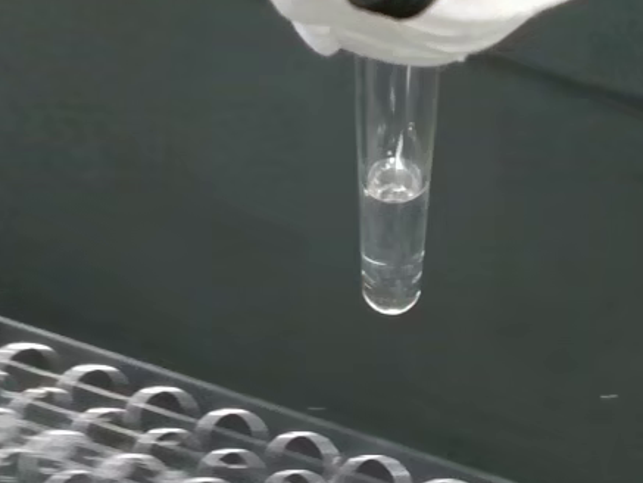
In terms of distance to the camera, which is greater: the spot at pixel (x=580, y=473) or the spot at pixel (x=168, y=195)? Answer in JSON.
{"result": "spot at pixel (x=168, y=195)"}
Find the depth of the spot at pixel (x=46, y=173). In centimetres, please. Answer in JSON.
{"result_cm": 43.5}
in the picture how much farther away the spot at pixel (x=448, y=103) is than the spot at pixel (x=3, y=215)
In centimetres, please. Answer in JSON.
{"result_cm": 7.4}
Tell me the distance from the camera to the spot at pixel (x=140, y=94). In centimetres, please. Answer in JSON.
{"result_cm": 47.1}
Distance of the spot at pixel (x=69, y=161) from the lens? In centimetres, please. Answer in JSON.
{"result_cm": 44.0}
